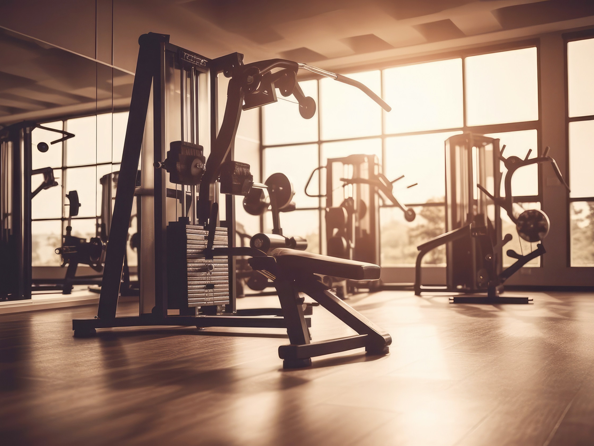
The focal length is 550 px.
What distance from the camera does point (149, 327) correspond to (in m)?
3.64

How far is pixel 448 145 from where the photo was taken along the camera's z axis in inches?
265

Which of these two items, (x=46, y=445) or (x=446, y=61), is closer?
(x=46, y=445)

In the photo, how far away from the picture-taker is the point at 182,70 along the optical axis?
3.44 m

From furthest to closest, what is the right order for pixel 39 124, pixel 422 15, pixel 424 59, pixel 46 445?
pixel 424 59 > pixel 422 15 > pixel 39 124 > pixel 46 445

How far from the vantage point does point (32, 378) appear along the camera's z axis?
6.77 ft

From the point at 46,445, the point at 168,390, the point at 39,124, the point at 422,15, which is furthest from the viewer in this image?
the point at 422,15

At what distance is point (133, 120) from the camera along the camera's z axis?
3.34 meters

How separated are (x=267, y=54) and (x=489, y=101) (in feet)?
10.8

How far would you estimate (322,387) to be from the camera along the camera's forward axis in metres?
1.85

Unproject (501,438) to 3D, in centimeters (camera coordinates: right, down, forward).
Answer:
(48, 50, 127)

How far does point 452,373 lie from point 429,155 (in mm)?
7298

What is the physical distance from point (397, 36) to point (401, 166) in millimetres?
1960

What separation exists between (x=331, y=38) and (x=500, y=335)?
5.22 meters

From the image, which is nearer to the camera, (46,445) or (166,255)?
(46,445)

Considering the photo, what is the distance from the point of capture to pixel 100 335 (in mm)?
3256

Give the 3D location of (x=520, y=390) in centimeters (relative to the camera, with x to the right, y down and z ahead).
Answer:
(72, 54, 176)

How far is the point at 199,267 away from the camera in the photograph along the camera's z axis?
3230 millimetres

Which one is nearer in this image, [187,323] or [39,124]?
[187,323]

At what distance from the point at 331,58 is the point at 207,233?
17.8 ft

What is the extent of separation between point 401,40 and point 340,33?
2.93ft

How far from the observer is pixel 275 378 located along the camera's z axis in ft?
6.58

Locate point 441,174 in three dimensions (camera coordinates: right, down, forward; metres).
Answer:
(2.27, -0.76, 8.56)
